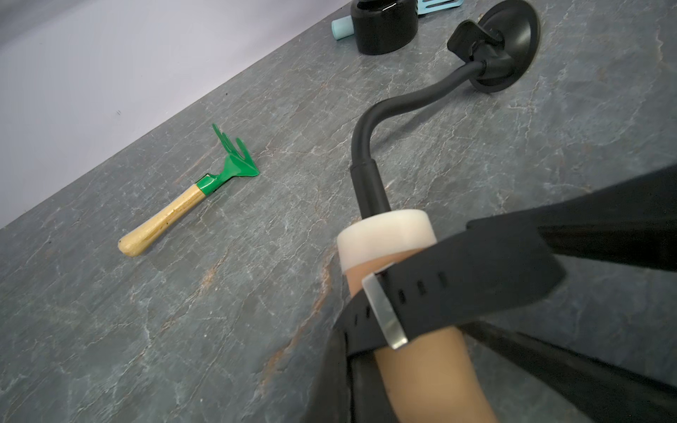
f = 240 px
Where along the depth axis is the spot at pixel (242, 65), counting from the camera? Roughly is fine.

473 mm, roughly.

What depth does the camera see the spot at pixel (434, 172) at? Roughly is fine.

Roughly 207 mm from the viewpoint.

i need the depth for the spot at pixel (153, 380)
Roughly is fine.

Somewhere near 179 mm.

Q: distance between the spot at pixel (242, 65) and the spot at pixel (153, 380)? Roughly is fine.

Estimated: 491 mm.

